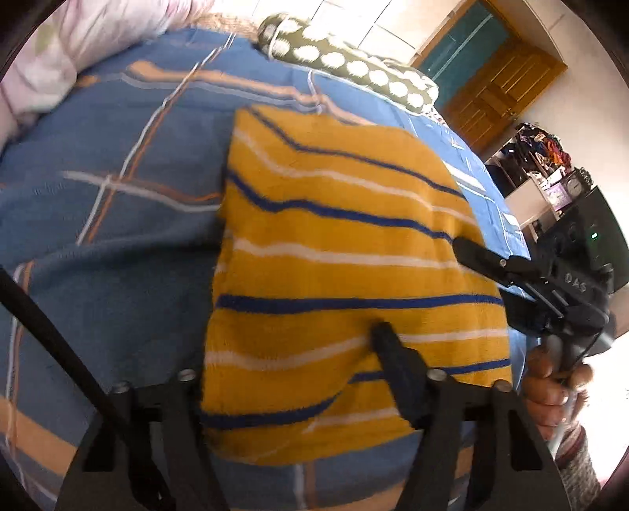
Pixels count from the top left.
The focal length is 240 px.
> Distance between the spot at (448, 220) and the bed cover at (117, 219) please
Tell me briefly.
roughly 23.1 cm
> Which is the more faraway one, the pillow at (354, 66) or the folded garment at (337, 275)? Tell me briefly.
Looks like the pillow.
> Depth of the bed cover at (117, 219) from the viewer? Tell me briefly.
Somewhere near 10.5 cm.
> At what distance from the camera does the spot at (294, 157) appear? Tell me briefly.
Estimated at 16.0 cm.
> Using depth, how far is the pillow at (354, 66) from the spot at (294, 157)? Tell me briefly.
About 38.0 cm apart.
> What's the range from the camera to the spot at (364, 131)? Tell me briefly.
19.8 cm, roughly.
